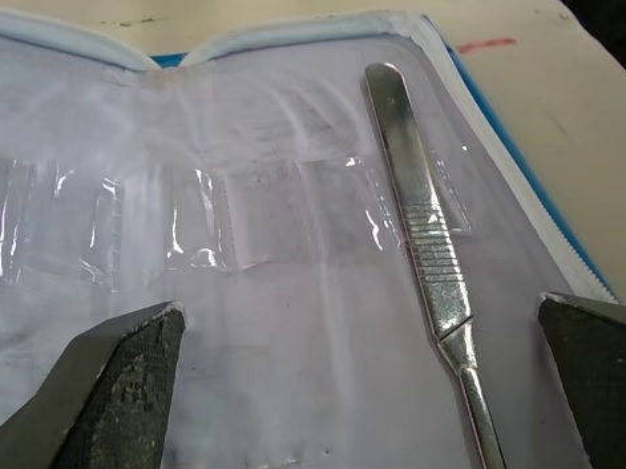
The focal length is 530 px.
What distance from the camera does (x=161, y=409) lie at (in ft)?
0.269

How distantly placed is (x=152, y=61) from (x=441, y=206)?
3.74 inches

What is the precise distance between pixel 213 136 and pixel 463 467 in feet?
0.304

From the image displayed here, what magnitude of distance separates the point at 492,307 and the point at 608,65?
112 mm

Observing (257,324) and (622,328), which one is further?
(257,324)

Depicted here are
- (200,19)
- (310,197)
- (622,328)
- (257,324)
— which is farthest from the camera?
(200,19)

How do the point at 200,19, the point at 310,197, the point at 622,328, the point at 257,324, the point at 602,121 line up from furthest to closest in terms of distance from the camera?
the point at 200,19
the point at 602,121
the point at 310,197
the point at 257,324
the point at 622,328

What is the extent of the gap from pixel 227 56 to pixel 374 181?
2.60 inches

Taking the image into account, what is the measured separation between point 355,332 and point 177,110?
0.256 ft

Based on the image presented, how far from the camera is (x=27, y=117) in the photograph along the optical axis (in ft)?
0.422

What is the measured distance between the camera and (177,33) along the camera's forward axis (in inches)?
6.75

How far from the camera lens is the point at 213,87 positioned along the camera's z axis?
145mm

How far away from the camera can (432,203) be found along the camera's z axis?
0.380ft

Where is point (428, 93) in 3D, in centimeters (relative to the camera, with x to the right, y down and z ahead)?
(3.1, -3.8, 14.2)

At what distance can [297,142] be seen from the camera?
129 mm

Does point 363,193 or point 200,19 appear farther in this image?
point 200,19

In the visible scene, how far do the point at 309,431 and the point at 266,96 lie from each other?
0.301ft

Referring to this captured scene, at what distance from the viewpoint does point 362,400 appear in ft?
0.282

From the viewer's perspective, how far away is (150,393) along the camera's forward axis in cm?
7.8

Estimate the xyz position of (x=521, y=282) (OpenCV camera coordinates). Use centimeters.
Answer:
(4.1, 0.9, 10.2)

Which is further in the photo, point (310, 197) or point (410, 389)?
point (310, 197)

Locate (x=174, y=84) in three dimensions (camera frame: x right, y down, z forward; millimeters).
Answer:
(-38, -41, 145)

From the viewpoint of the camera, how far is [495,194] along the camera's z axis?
11.7cm
